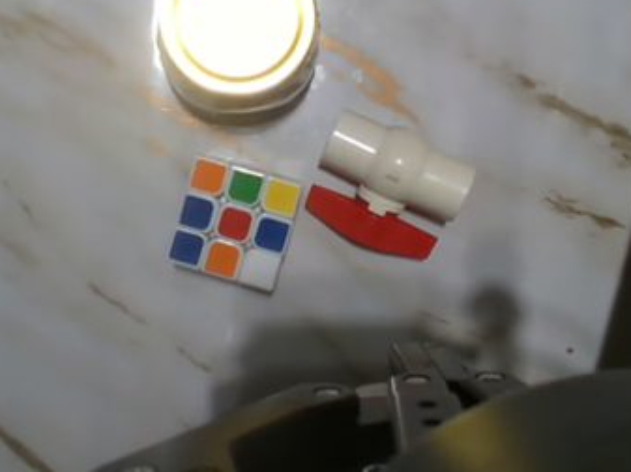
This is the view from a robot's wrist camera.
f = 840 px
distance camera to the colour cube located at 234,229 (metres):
0.41
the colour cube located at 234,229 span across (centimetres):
5
